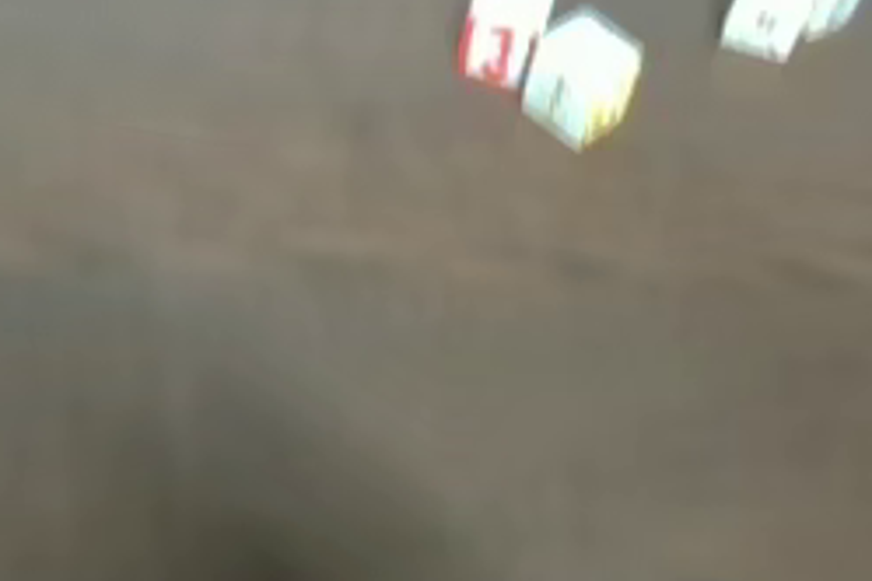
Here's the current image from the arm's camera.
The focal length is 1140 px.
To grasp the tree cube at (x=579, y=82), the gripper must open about 4.3cm.
